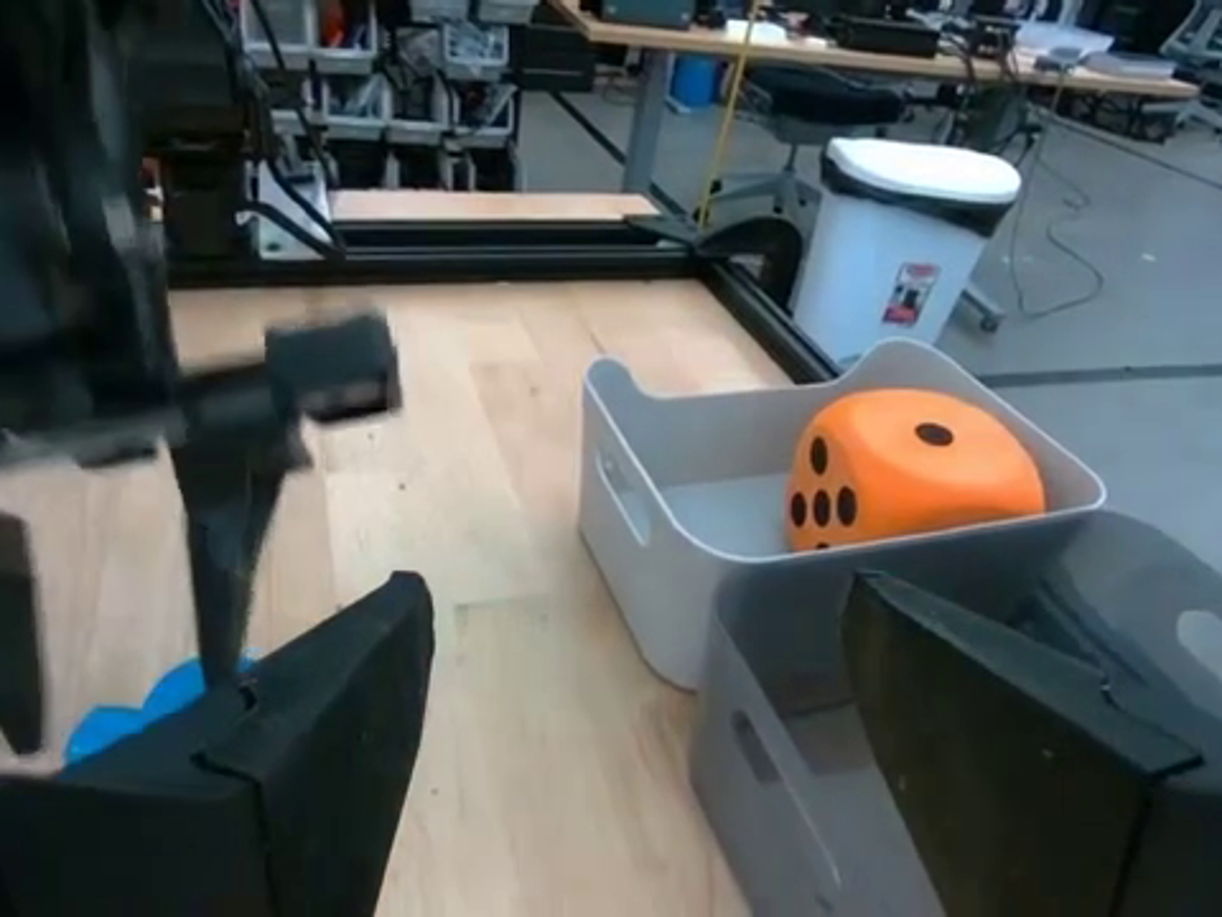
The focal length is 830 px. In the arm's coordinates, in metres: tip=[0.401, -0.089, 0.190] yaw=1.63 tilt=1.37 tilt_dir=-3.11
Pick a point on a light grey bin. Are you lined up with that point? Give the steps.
Light grey bin: at (688, 457)
Where the gripper would land if lowered vertically: below the picture
Offset right in the picture ~ 0.071 m
Offset up in the picture ~ 0.272 m
Picture right, in the arm's axes = (cos(yaw), sin(yaw)) = (cos(1.63), sin(1.63)) = (-0.059, 0.998)
Picture up, in the arm's axes = (-sin(yaw), cos(yaw)) = (-0.998, -0.059)
Move = offset right * picture right + offset up * picture up = 0.071 * (-0.059, 0.998) + 0.272 * (-0.998, -0.059) = (-0.276, 0.055) m
Target = tip + move = (0.401, -0.089) + (-0.276, 0.055) = (0.125, -0.034) m
Length of the move = sqrt((-0.276)**2 + 0.055**2) = 0.281 m
Lined up (within 0.02 m)? 0.281 >= 0.02, so no
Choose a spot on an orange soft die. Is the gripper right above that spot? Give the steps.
Orange soft die: at (915, 467)
Where the gripper would land if lowered vertically: below the picture
Offset right in the picture ~ 0.143 m
Offset up in the picture ~ 0.193 m
Picture right, in the arm's axes = (cos(yaw), sin(yaw)) = (cos(1.63), sin(1.63)) = (-0.059, 0.998)
Picture up, in the arm's axes = (-sin(yaw), cos(yaw)) = (-0.998, -0.059)
Move = offset right * picture right + offset up * picture up = 0.143 * (-0.059, 0.998) + 0.193 * (-0.998, -0.059) = (-0.201, 0.131) m
Target = tip + move = (0.401, -0.089) + (-0.201, 0.131) = (0.200, 0.042) m
Length of the move = sqrt((-0.201)**2 + 0.131**2) = 0.240 m
Lined up (within 0.02 m)? 0.240 >= 0.02, so no
